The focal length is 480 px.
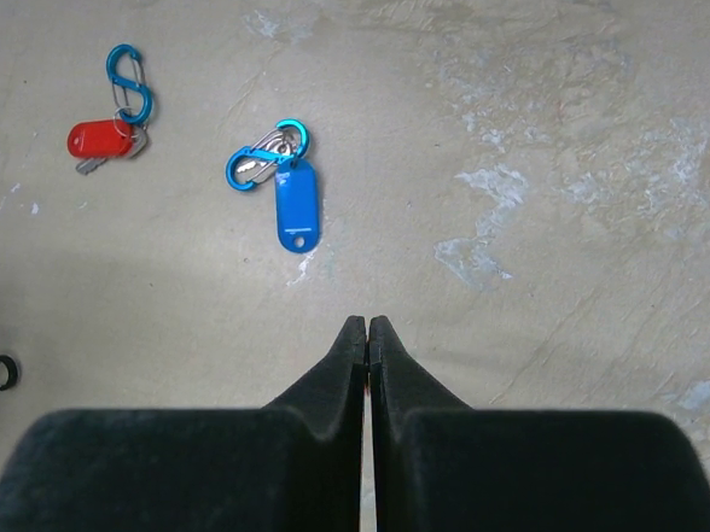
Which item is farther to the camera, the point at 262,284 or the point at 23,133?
the point at 23,133

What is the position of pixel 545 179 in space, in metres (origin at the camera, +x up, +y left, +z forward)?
(0.041, -0.089, 0.219)

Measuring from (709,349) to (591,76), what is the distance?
0.132 metres

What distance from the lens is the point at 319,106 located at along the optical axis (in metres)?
0.254

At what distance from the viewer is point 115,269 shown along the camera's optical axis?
28.3 cm

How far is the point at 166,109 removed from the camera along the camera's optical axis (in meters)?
0.281

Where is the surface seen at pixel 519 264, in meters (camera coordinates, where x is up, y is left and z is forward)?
(0.001, -0.077, 0.219)

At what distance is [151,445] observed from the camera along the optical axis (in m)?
0.033

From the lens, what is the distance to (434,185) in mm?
233

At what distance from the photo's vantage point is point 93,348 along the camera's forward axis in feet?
0.931

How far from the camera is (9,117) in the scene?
0.315m

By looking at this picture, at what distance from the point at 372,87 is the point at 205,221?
0.116 meters

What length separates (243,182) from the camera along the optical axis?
0.862ft

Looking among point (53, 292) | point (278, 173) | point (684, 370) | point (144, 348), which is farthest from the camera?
point (53, 292)

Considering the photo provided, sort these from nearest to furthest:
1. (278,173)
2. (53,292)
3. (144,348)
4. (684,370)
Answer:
1. (684,370)
2. (278,173)
3. (144,348)
4. (53,292)

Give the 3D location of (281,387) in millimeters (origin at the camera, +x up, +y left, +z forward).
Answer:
(-64, 38, 248)

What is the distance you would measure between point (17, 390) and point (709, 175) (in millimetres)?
395

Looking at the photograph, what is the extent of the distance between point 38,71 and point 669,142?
366 mm

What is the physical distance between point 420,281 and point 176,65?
0.191 meters

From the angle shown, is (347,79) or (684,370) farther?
(347,79)

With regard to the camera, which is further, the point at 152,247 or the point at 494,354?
the point at 152,247

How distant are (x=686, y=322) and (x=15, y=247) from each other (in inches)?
14.86

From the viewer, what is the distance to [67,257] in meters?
0.294
